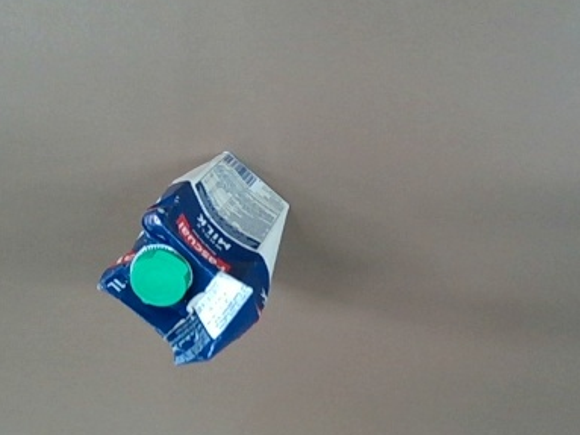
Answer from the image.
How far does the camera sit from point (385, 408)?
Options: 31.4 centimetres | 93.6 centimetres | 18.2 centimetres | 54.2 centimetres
54.2 centimetres
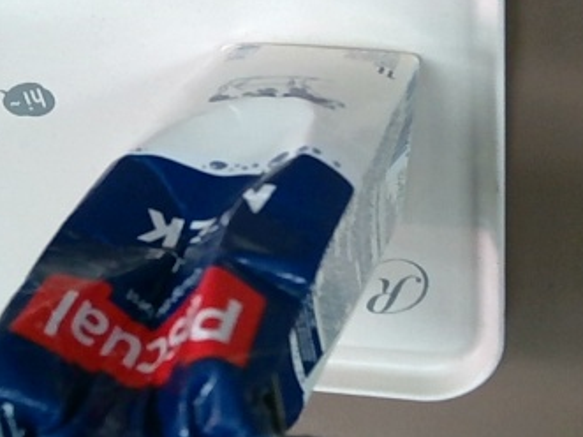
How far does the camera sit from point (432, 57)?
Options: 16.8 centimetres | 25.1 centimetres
25.1 centimetres
